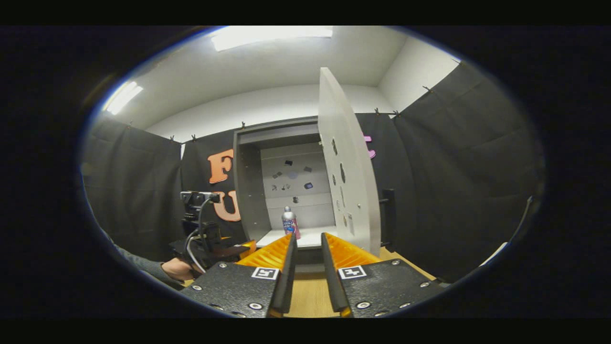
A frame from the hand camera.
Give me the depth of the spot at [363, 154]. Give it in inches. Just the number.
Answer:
7.1
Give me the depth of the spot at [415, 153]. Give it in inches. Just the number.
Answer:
37.5
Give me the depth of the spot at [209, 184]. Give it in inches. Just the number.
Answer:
39.9
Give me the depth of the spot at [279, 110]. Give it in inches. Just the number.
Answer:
47.1
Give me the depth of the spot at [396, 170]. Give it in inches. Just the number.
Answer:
42.4
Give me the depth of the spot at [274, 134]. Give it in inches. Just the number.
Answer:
24.4
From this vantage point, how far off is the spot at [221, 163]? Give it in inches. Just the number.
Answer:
40.4
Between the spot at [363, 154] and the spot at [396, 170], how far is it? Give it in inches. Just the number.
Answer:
45.5
